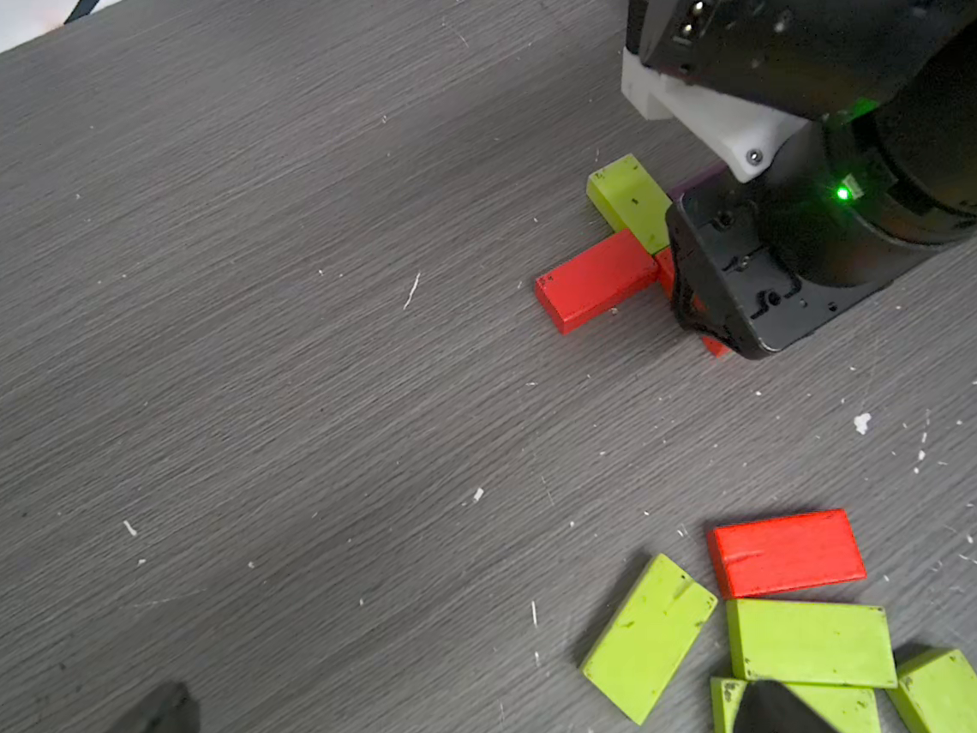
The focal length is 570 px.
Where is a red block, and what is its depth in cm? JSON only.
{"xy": [788, 554], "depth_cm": 25.1}
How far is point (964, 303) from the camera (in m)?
0.300
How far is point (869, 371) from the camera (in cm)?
29.0
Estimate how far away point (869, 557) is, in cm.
26.0
